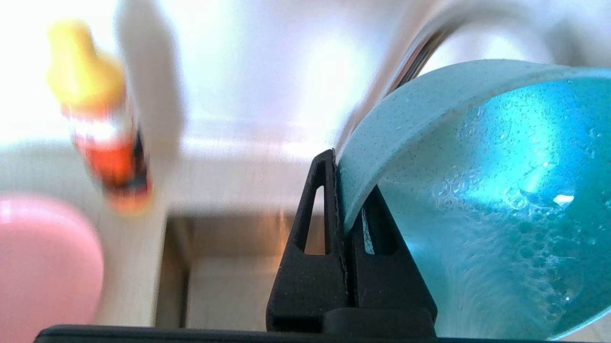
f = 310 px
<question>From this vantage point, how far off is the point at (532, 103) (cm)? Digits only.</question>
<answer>12.7</answer>
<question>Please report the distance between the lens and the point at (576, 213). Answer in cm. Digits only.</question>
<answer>13.3</answer>
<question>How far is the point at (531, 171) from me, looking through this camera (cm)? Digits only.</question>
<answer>14.3</answer>
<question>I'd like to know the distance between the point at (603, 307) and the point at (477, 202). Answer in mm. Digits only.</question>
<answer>61</answer>
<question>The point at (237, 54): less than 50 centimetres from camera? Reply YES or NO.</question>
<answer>YES</answer>
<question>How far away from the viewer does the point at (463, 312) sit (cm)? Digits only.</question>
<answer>14.3</answer>
